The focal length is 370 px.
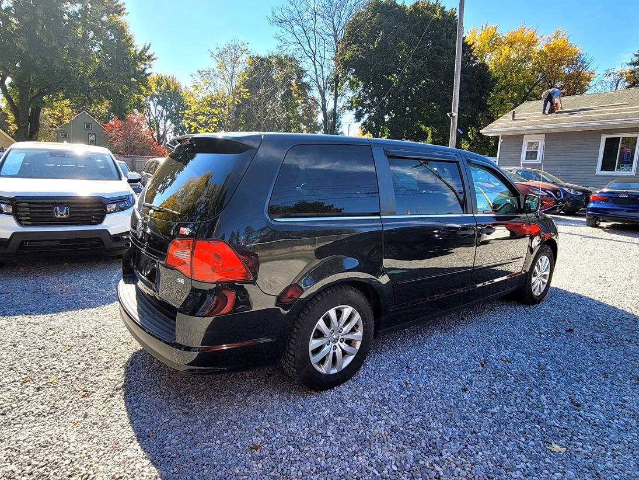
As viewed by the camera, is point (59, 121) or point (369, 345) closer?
point (369, 345)

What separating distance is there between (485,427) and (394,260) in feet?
3.89

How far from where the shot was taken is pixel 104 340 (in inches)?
122

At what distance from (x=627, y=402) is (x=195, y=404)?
300 centimetres

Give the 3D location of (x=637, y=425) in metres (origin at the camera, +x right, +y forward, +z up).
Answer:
(2.02, 2.48, -1.18)

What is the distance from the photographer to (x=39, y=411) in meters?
2.21

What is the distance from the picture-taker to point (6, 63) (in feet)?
67.1

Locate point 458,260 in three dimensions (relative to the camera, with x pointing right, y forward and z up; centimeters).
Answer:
(123, 332, -18)

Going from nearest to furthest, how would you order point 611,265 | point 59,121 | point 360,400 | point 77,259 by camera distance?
point 360,400, point 77,259, point 611,265, point 59,121

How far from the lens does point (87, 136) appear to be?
44.7 metres

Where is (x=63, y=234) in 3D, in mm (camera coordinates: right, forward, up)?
(-3114, 4341, 71)

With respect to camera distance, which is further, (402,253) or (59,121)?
(59,121)

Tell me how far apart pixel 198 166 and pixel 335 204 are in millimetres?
964

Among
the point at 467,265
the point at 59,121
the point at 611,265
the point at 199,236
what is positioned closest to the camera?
the point at 199,236

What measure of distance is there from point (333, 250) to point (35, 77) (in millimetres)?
27720

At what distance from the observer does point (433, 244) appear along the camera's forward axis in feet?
10.0

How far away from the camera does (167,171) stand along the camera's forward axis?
2.73m

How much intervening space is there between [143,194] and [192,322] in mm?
1337

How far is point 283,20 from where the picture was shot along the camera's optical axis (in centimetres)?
2511

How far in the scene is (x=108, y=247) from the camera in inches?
184

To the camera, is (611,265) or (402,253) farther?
(611,265)

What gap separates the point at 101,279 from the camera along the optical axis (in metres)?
4.49

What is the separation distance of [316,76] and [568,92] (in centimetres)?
2291
